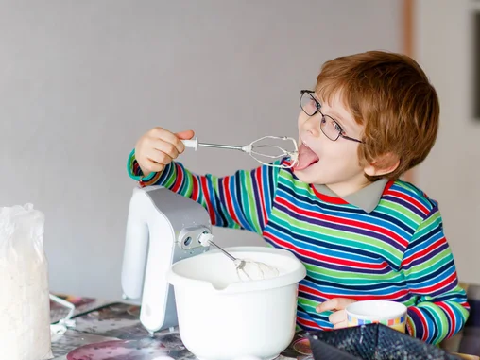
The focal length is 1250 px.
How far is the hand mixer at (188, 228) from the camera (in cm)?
183.9
